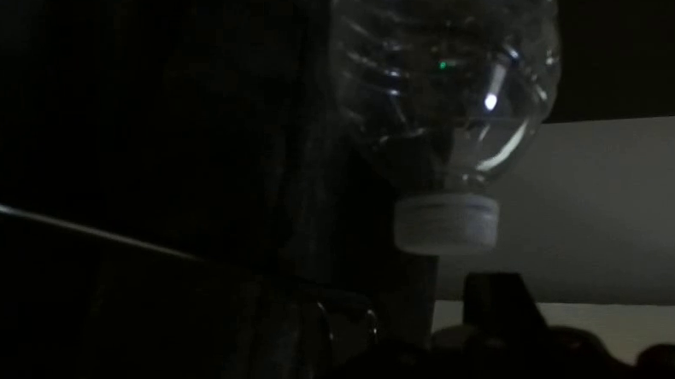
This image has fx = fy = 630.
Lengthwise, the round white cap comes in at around 2.6 cm.
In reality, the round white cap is 1.5 cm wide.
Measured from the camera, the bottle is 15.4 cm away.
